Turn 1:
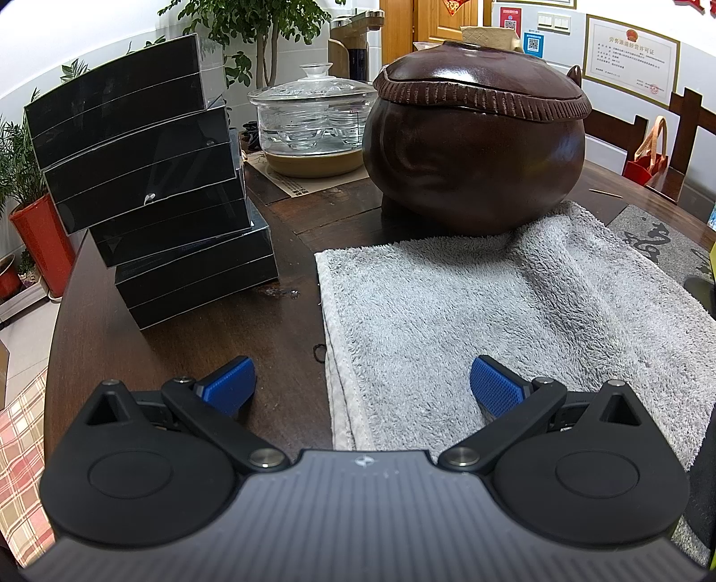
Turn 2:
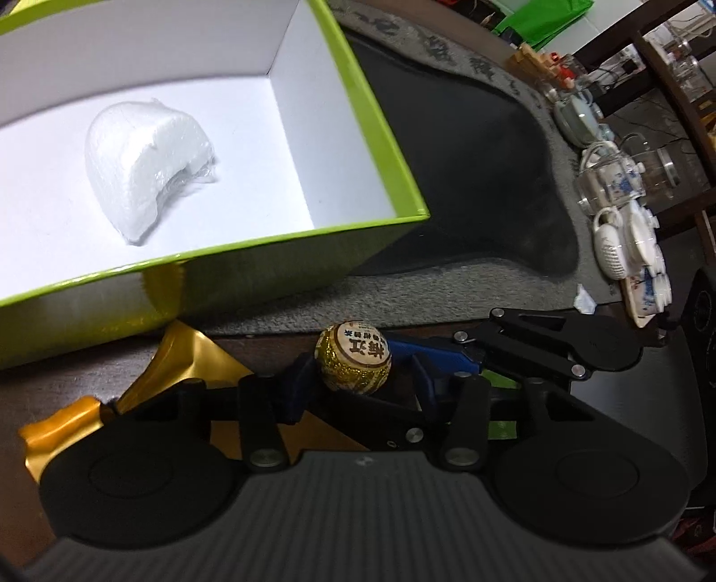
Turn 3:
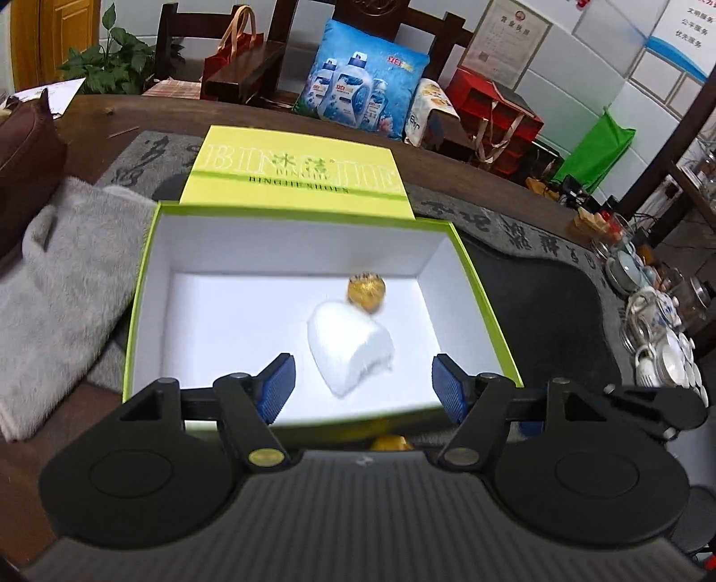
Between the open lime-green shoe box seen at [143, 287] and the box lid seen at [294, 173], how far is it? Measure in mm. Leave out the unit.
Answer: 264
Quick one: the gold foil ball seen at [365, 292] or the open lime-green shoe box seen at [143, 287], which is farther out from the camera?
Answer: gold foil ball
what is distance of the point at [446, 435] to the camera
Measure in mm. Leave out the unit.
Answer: 296
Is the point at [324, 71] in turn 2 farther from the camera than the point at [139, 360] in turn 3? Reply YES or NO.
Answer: NO
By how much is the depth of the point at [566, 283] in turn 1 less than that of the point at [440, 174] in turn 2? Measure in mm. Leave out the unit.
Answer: 114
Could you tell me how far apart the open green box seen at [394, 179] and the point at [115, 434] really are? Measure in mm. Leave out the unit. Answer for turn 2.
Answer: 128
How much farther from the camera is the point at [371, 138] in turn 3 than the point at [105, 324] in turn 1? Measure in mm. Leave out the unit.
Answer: 411
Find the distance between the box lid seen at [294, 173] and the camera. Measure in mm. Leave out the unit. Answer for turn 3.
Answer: 409
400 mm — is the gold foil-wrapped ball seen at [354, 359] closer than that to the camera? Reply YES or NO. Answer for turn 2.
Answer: YES
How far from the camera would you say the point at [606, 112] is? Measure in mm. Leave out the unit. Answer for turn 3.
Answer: 1260
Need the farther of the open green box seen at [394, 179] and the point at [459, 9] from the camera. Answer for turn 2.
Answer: point at [459, 9]
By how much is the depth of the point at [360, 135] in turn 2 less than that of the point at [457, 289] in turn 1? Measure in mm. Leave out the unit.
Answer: 61
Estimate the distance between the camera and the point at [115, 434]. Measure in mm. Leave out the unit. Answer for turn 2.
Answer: 56
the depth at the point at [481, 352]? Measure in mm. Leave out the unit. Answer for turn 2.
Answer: 160
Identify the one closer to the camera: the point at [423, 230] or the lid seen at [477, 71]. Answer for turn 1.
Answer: lid seen at [477, 71]
